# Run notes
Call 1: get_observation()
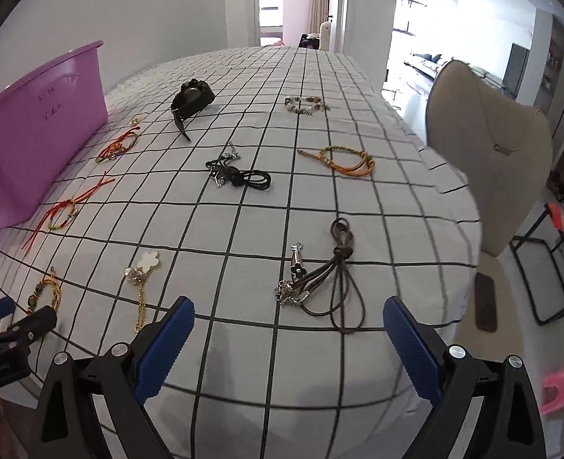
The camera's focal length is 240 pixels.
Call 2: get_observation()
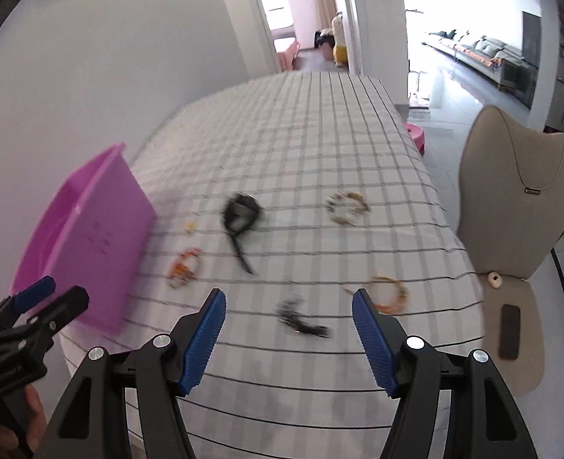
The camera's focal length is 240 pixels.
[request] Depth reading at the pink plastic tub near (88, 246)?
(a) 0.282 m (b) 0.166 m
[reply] (a) 0.282 m
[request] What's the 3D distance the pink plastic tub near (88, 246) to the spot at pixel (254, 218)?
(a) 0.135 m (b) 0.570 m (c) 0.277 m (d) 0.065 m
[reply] (c) 0.277 m
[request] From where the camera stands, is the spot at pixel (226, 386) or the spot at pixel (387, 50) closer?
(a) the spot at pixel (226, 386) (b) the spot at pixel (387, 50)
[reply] (a) the spot at pixel (226, 386)
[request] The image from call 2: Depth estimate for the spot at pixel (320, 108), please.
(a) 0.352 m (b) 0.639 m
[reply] (b) 0.639 m
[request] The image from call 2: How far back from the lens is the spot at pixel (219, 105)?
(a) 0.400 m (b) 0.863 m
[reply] (b) 0.863 m
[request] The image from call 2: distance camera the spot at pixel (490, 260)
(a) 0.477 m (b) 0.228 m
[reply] (a) 0.477 m
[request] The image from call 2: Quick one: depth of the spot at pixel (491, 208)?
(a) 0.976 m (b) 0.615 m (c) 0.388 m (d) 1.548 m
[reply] (c) 0.388 m
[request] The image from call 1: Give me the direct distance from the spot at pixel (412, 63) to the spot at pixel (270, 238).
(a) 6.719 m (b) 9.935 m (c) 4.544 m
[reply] (a) 6.719 m
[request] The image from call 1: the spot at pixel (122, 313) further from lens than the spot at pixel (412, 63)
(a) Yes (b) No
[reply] (b) No
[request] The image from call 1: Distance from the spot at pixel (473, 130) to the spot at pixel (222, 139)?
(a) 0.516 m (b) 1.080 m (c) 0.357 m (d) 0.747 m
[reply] (a) 0.516 m
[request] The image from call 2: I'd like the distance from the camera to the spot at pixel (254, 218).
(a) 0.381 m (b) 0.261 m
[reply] (a) 0.381 m
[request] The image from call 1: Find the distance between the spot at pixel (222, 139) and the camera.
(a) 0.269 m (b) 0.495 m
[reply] (a) 0.269 m
